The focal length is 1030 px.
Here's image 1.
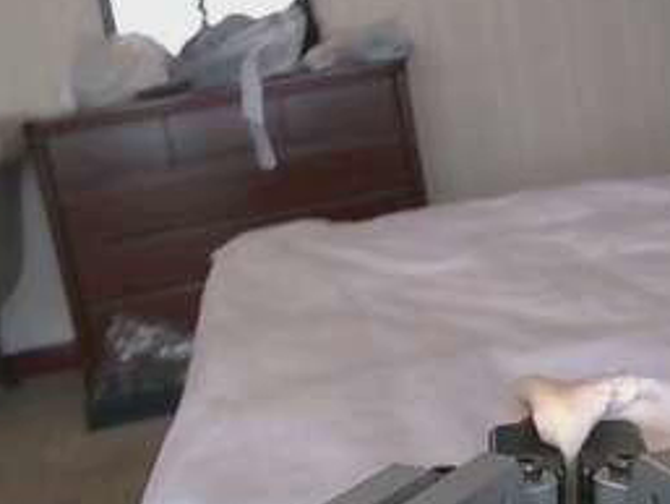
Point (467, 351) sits 0.98 m from the camera.
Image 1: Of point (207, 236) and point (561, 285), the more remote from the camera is point (207, 236).
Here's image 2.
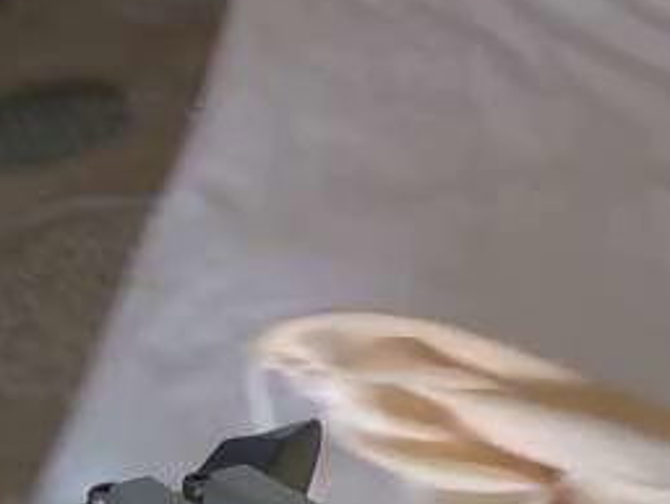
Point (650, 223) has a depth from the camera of 0.55 m.
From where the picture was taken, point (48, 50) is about 2.42 m away.
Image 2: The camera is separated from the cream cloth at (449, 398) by 0.37 m.
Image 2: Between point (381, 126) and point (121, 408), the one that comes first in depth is point (121, 408).
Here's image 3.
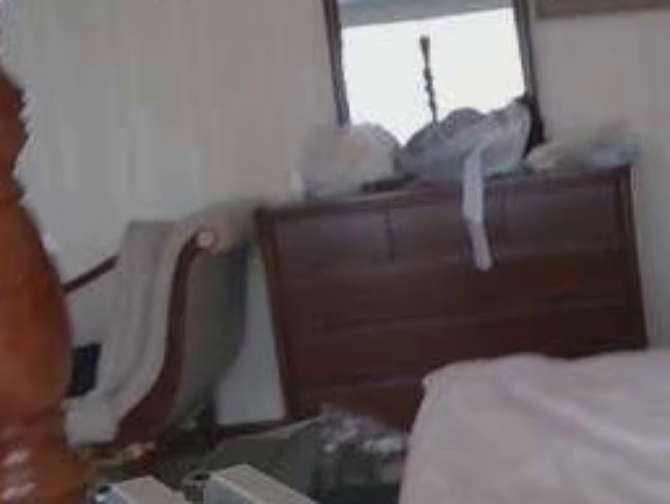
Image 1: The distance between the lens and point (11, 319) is 3.83 m.
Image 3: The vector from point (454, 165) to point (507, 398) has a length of 1.76 m.
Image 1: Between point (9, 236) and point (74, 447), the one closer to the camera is point (74, 447).
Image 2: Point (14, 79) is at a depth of 2.31 m.
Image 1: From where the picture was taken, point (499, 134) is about 3.84 m away.
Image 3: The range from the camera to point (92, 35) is 3.78 m.
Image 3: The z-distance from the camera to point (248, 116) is 3.73 m.
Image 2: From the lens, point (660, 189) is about 0.57 m away.
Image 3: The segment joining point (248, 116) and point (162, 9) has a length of 0.48 m.
